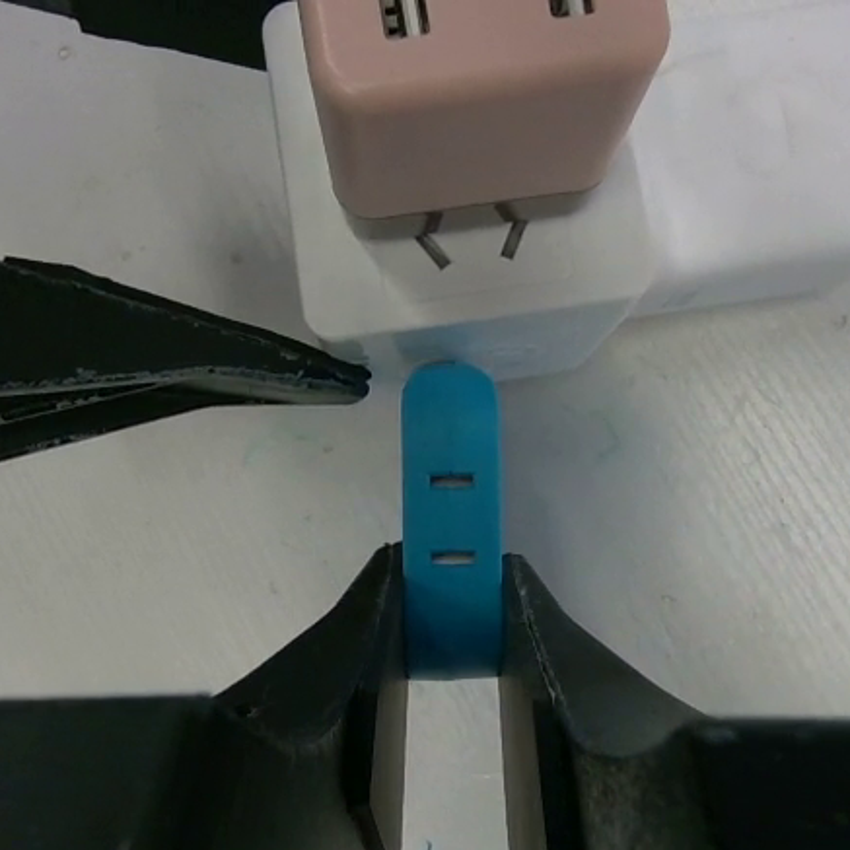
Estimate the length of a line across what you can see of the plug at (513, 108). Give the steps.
Real size ≈ 3.7 cm
Edges: (318, 108), (635, 108)
Size in the image = 635 - 318 = 317 px
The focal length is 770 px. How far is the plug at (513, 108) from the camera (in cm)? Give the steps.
Depth = focal length × real size / size in the image = 770 × 3.7 / 317 = 9.0 cm
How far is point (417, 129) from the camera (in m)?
0.087
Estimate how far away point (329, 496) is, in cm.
21.5
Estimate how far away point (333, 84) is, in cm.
8.0
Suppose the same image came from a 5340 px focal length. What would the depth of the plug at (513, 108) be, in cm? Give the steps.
Depth = focal length × real size / size in the image = 5340 × 3.7 / 317 = 62.3 cm
